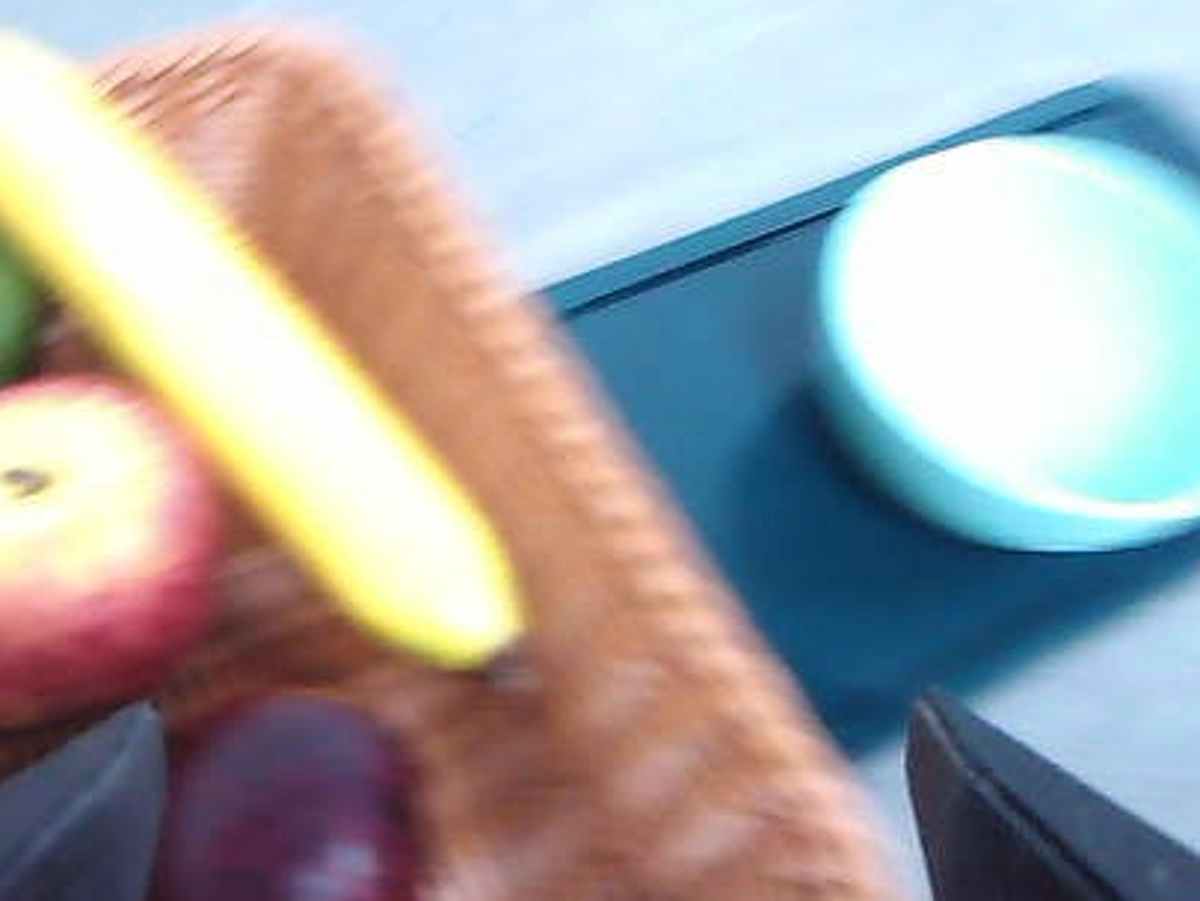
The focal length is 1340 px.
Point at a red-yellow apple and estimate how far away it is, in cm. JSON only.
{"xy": [40, 537], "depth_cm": 26.3}
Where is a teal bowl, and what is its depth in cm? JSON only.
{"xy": [1074, 360], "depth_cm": 39.9}
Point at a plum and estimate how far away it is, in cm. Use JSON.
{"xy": [285, 887], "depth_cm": 24.5}
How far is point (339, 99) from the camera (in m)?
0.359
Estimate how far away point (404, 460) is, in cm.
31.5
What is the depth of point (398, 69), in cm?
45.6
